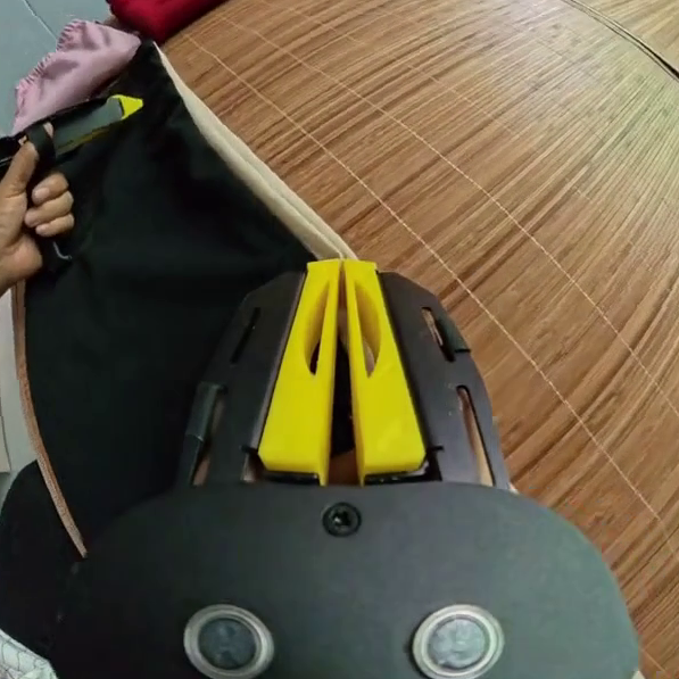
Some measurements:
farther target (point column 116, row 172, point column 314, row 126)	point column 116, row 172
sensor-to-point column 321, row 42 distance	22 centimetres
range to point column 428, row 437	7 centimetres
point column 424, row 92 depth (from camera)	19 centimetres
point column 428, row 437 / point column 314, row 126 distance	23 centimetres
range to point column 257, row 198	20 centimetres
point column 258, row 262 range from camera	20 centimetres
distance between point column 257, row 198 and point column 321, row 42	20 centimetres
